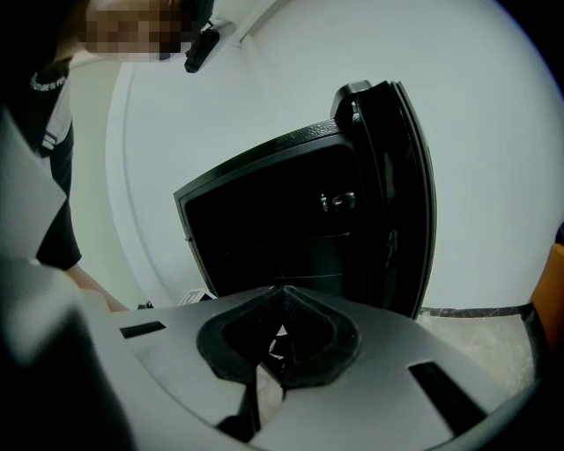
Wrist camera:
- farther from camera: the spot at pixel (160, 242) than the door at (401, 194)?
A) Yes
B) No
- A
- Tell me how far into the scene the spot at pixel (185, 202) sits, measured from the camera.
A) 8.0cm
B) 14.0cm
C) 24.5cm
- C
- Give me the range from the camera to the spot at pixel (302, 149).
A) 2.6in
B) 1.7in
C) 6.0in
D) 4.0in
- C
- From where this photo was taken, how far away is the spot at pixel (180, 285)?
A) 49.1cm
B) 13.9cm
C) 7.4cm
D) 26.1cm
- A
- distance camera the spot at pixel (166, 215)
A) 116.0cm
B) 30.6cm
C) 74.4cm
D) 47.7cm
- D
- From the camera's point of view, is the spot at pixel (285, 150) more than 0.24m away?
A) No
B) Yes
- A
